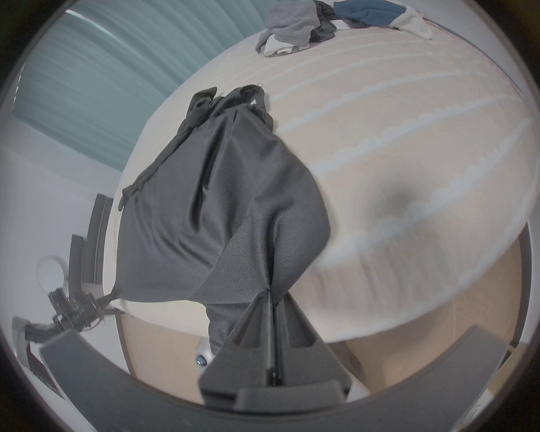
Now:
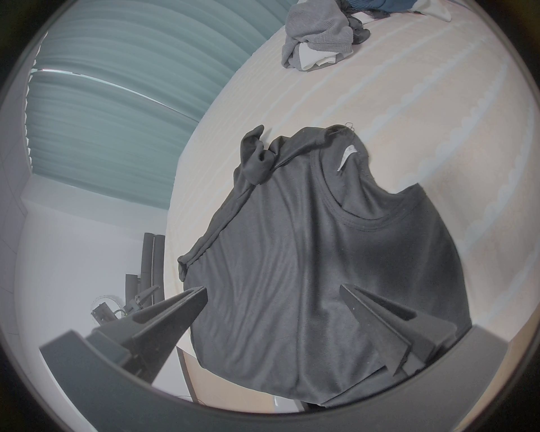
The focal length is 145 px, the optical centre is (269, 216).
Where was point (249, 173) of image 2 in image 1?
[189, 117]
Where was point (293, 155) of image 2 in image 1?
[222, 107]
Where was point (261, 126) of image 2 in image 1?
[215, 88]
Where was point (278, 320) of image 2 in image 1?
[174, 228]
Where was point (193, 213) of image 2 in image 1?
[144, 163]
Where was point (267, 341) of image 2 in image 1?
[163, 252]
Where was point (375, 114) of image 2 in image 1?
[290, 83]
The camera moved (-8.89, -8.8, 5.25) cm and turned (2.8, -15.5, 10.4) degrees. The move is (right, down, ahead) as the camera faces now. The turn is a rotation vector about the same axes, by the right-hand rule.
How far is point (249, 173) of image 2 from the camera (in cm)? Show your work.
Match in image 1: (189, 117)
Lens distortion: too large to triangulate
Depth ~ 22.6 cm
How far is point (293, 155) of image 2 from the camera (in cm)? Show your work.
Match in image 1: (222, 107)
Lens distortion: too large to triangulate
Depth ~ 19.5 cm
